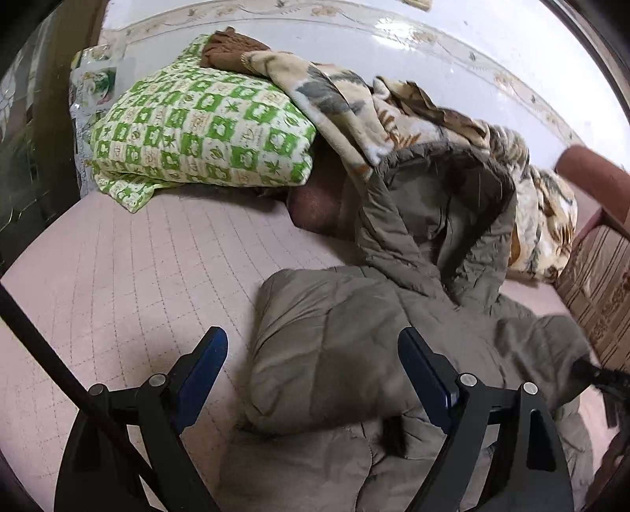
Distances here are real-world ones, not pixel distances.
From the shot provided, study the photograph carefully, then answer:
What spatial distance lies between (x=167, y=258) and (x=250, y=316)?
15.6cm

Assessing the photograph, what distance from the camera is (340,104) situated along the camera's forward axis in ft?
1.069

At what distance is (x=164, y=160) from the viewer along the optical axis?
13.23 inches

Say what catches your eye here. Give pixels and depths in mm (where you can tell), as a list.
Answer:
- pink quilted bed [138,268]: 275 mm
- green-and-white checked pillow [205,130]: 308 mm
- grey-olive hooded padded jacket [354,347]: 184 mm
- leaf-patterned blanket [394,114]: 407 mm
- brown striped headboard [599,284]

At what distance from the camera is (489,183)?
284mm

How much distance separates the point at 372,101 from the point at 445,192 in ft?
0.787

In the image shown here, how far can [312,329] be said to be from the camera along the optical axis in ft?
0.648

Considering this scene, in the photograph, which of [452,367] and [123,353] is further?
[123,353]

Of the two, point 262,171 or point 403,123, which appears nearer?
point 262,171

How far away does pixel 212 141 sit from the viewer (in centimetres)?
31.6

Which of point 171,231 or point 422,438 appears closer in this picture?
point 422,438

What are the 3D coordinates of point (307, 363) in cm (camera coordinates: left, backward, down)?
(0.5, -17.2, 7.6)

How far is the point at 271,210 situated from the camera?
46.8 cm

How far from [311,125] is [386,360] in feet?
1.114

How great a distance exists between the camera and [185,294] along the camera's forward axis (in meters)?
0.268

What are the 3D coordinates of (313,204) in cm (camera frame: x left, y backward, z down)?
(0.1, -45.9, -11.3)

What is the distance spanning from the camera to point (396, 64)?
0.493 meters

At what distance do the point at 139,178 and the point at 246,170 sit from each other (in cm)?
26.0
